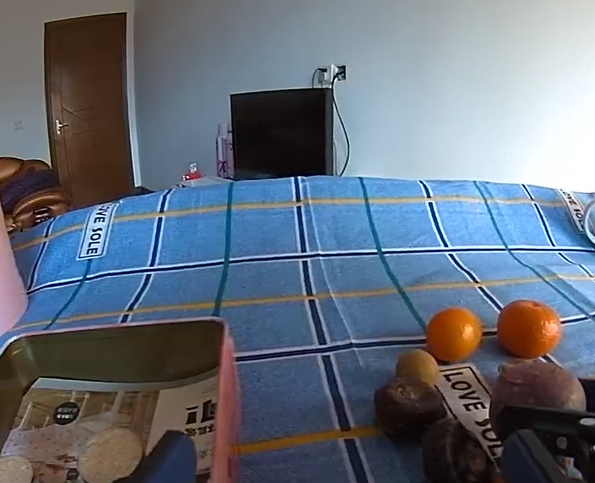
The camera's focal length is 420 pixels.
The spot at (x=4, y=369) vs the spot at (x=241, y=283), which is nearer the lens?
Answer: the spot at (x=4, y=369)
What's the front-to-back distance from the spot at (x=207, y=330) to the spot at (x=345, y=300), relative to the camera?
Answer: 10.9 cm
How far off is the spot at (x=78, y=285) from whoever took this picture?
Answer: 38.6 cm
